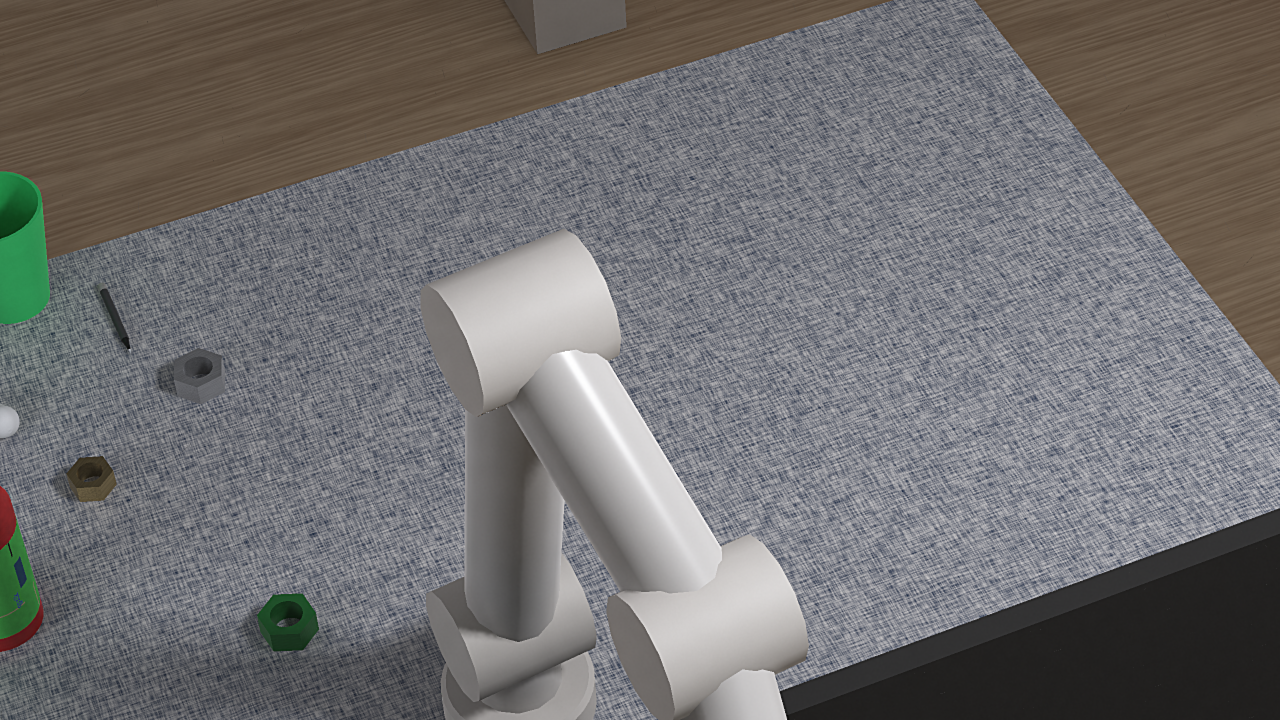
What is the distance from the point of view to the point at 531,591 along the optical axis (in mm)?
1967

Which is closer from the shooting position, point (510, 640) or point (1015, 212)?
point (510, 640)

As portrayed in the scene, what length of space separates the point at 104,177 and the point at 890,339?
1.822m

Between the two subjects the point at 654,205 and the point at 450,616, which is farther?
the point at 654,205

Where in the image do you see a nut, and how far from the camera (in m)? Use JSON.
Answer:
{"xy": [283, 611], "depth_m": 2.192}

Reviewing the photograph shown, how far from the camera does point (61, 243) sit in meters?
3.840

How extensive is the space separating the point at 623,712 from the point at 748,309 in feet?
1.380

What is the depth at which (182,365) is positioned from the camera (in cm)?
235.7

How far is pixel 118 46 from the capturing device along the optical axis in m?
4.112

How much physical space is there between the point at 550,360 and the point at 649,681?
0.666 feet

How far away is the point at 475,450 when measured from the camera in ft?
6.026

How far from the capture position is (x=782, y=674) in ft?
7.036

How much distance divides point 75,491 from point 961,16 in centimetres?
92.1

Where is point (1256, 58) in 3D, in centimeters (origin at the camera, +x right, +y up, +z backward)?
(84.8, 41.5, -400.0)

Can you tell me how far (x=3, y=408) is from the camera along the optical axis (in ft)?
7.628

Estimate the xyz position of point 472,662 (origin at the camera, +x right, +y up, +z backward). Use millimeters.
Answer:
(-116, -209, -2009)

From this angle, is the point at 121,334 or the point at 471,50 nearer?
the point at 121,334

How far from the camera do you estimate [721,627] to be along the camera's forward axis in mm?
1719
